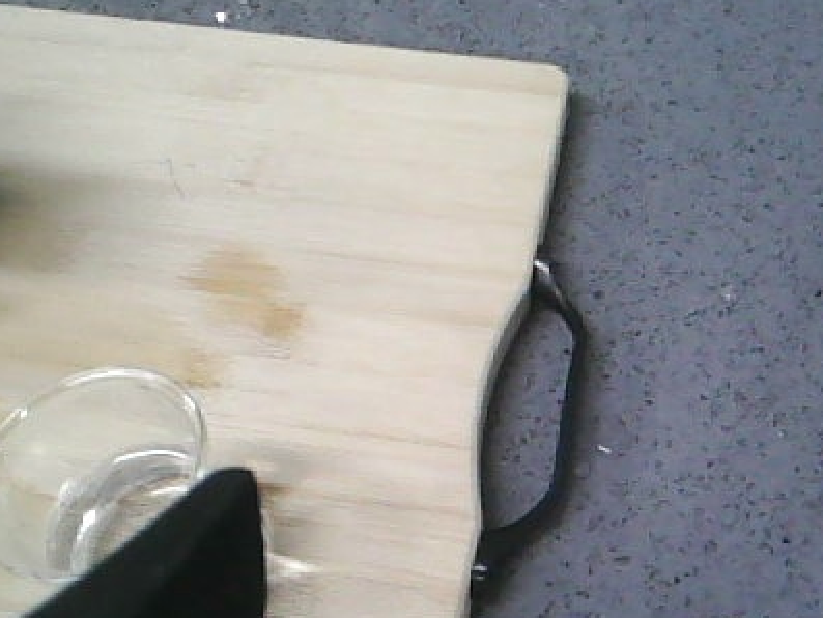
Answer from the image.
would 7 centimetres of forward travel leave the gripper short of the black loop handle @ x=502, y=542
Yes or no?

yes

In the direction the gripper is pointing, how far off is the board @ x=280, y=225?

21.9 centimetres

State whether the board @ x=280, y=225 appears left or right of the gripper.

left

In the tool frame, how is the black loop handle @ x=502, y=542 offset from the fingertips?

1.5 centimetres to the left, 10.0 centimetres down, 13.4 centimetres forward

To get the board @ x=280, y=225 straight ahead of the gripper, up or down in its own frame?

down

